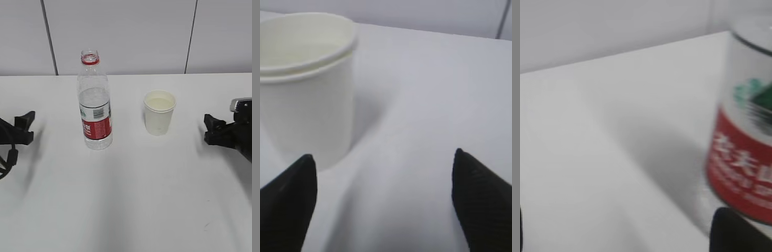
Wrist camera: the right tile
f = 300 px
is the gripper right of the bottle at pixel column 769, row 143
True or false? False
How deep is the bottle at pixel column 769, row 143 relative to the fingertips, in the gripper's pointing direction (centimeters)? 2.0
